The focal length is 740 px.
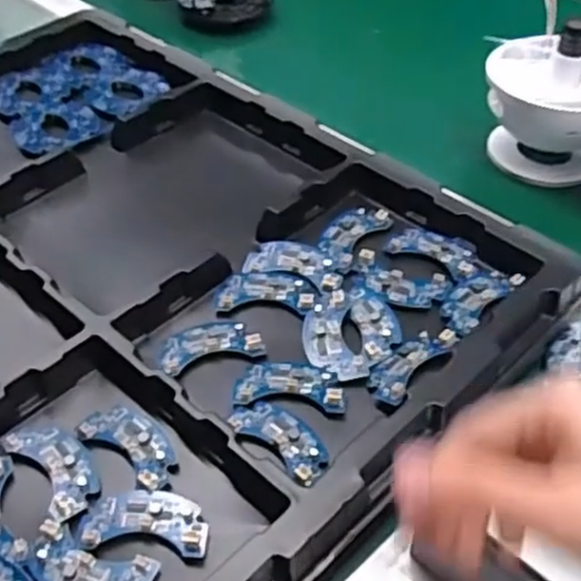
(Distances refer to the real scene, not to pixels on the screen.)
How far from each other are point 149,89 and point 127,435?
1.192 feet

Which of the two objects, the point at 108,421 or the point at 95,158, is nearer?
the point at 108,421

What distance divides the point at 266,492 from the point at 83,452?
0.106m

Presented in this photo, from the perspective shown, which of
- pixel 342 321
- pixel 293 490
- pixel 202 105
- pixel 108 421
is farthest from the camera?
pixel 202 105

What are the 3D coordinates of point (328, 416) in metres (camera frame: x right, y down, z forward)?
(0.022, 0.072, 0.416)

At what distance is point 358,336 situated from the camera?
0.451 m

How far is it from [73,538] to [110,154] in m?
0.334

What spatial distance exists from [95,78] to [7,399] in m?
0.367

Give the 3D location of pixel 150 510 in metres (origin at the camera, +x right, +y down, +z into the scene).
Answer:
(-0.071, 0.112, 0.368)

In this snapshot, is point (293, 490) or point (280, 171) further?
point (280, 171)

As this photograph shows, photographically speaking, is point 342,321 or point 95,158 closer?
point 342,321

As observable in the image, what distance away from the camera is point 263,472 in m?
0.366

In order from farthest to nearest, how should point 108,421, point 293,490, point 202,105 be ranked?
point 202,105 > point 108,421 > point 293,490

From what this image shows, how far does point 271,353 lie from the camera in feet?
1.465

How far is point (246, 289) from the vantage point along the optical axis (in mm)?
478

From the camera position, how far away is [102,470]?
389 millimetres

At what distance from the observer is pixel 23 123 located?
623 millimetres

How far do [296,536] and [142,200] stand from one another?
0.327 meters

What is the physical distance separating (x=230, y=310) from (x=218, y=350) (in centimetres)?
3.6

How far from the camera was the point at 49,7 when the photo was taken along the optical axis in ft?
2.744

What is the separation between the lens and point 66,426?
0.409m

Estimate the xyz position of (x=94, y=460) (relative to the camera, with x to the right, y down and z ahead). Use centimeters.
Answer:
(-10.6, 9.2, 39.2)

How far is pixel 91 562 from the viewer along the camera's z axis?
0.348 m
